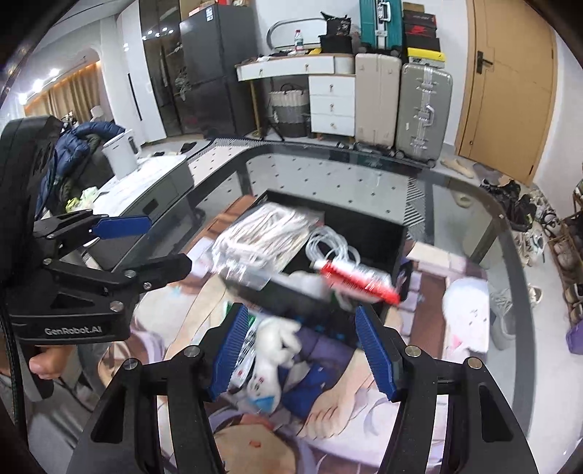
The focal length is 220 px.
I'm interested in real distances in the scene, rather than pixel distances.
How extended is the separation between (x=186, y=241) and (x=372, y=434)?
0.374 metres

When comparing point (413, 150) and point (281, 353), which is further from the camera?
point (413, 150)

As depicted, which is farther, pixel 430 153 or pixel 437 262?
pixel 430 153

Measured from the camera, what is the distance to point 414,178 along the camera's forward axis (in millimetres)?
464

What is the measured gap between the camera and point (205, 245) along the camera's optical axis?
12.47 inches

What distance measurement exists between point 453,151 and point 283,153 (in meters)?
1.775

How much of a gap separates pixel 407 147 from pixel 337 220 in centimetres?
144.9

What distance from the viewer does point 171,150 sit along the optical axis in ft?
6.522

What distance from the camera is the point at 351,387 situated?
0.594 feet

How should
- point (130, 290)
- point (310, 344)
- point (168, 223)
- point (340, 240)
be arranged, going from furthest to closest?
1. point (168, 223)
2. point (340, 240)
3. point (310, 344)
4. point (130, 290)

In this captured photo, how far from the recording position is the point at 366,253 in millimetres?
269

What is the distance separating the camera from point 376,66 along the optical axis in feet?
3.261

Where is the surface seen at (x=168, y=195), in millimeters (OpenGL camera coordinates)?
(-560, 239, -798)

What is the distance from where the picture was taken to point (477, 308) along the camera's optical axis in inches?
8.49

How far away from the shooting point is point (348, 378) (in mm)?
187

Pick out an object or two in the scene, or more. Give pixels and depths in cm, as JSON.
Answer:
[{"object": "black box", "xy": [364, 226], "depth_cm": 24.1}]

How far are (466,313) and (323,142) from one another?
5.484 feet

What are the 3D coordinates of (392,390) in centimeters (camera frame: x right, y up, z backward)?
(3.1, -4.7, -6.1)
